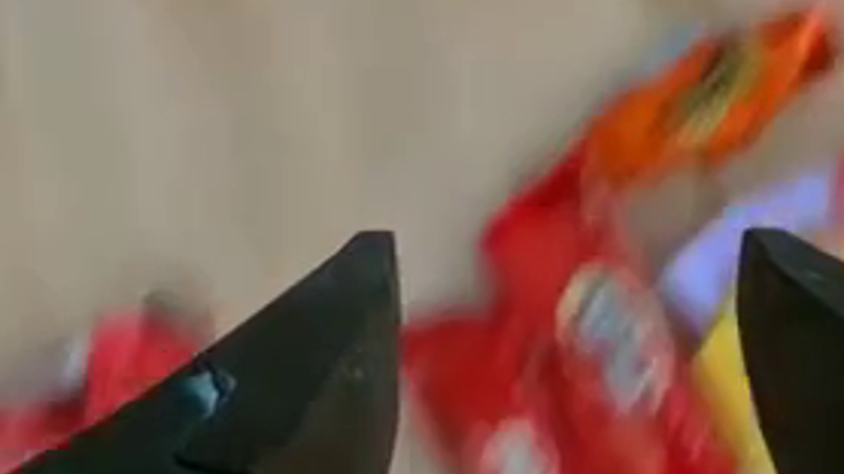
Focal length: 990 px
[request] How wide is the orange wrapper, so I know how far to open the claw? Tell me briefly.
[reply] About 0.03 m across.
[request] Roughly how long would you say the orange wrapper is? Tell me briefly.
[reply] Around 0.07 m long.
